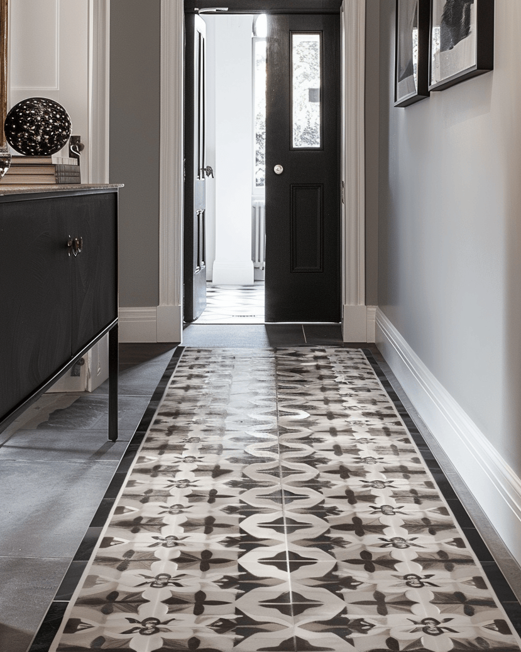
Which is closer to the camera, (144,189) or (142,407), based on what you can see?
(142,407)

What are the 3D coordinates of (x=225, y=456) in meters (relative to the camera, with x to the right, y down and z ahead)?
(-0.13, 0.48, 3.08)

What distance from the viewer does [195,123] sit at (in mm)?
6107

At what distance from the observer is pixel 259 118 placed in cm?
929

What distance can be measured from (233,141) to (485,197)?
6.28m

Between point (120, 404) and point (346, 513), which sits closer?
point (346, 513)

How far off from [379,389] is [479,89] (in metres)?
1.78

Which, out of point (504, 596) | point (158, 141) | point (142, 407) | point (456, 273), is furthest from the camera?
point (158, 141)

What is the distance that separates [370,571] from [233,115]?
7.14 meters

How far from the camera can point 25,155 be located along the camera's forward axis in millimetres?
2973

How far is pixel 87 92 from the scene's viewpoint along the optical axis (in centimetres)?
396

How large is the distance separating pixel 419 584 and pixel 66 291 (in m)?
1.25

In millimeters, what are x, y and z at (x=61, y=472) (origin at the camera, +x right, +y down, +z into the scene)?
(-686, 503, 2909)

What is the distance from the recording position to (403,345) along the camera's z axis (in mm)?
4320

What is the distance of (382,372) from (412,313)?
0.58 meters

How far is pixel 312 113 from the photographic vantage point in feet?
19.8

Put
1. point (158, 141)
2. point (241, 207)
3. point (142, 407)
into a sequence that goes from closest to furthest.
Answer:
point (142, 407)
point (158, 141)
point (241, 207)

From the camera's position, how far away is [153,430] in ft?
11.2

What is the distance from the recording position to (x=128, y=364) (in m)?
4.81

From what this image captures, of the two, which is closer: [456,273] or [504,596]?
[504,596]

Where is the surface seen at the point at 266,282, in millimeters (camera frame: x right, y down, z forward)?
(42, -318, 6225)

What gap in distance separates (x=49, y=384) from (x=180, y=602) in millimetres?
648

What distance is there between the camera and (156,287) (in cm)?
561
